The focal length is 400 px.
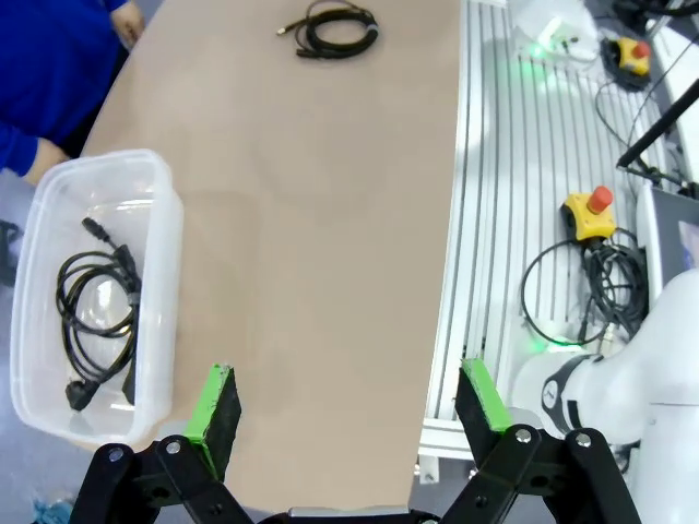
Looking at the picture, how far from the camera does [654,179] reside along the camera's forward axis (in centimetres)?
63.7

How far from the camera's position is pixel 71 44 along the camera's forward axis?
530 mm

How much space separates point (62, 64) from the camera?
53.5 cm

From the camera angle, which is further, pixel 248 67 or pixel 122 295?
pixel 248 67

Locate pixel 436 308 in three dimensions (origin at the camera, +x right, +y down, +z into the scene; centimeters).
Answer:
(10.7, 4.8, 47.4)

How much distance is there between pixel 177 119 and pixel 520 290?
623 mm

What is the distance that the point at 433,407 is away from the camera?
0.587 m

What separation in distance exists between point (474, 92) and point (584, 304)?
464 millimetres

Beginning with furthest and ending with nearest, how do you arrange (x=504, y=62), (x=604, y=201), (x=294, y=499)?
(x=504, y=62) → (x=604, y=201) → (x=294, y=499)

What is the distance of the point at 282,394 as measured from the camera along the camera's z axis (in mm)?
453

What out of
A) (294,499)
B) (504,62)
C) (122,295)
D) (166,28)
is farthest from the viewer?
(504,62)

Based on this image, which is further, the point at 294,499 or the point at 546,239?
the point at 546,239

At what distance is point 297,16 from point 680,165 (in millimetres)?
900

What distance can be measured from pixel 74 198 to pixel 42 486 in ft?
5.554

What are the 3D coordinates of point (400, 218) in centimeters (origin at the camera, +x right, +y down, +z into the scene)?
(6.6, -6.5, 50.2)

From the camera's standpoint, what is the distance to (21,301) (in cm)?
37.2

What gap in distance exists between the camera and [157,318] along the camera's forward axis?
394 mm

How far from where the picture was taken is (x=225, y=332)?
47.1cm

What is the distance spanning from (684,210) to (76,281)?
42.07 inches

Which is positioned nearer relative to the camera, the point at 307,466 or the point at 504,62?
the point at 307,466

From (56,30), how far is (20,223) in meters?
1.521

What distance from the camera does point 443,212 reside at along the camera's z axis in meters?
0.503

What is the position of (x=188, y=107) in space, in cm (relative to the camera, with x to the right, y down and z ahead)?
(-25.2, -25.5, 55.3)
